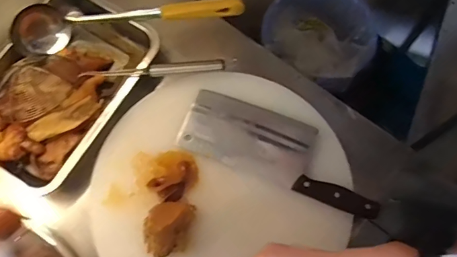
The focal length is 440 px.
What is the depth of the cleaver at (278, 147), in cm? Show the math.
Endpoints: (179, 129), (380, 206)
Physical span: about 31.0 cm
Span in pixels = sqrt((380 - 179)^2 + (206 - 129)^2) = 215 px
Depth = focal length * physical span / span in pixels = 440 * 31.0 / 215 = 63.4 cm
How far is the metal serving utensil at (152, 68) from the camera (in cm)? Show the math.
Endpoints: (79, 76), (224, 62)
Physical span: about 22.5 cm
Span in pixels = sqrt((224 - 79)^2 + (76 - 62)^2) = 146 px
Depth = focal length * physical span / span in pixels = 440 * 22.5 / 146 = 67.8 cm
